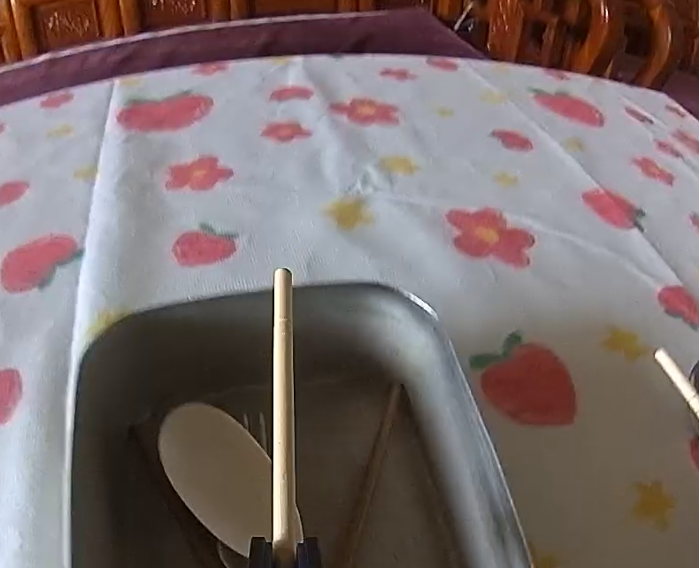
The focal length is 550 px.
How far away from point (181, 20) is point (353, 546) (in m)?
1.121

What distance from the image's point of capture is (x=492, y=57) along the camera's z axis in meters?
0.957

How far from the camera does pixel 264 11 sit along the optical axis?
41.33 inches

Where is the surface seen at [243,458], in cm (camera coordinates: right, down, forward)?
(-3.5, 5.8, 17.1)

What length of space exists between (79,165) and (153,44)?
67.1cm

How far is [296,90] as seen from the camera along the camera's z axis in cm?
45.8

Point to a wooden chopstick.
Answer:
[284, 420]

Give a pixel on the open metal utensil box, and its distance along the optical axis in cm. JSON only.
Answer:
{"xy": [464, 385], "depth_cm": 16.5}

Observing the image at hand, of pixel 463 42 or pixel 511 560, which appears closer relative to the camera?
pixel 511 560

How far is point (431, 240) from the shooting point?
0.309 m

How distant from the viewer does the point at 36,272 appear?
0.890ft

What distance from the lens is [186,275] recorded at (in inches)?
10.73

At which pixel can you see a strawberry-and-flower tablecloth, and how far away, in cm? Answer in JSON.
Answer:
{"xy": [375, 172], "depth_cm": 35.8}

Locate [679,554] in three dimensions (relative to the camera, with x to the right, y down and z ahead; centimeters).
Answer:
(14.7, 10.3, 18.1)

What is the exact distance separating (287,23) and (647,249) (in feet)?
2.847

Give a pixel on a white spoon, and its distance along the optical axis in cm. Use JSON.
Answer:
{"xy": [216, 469], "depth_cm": 16.6}

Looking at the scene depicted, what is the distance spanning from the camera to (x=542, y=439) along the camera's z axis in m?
0.217

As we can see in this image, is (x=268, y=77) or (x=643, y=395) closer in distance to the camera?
(x=643, y=395)

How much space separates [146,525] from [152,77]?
445 millimetres

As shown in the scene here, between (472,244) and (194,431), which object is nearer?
(194,431)

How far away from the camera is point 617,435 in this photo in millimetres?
222
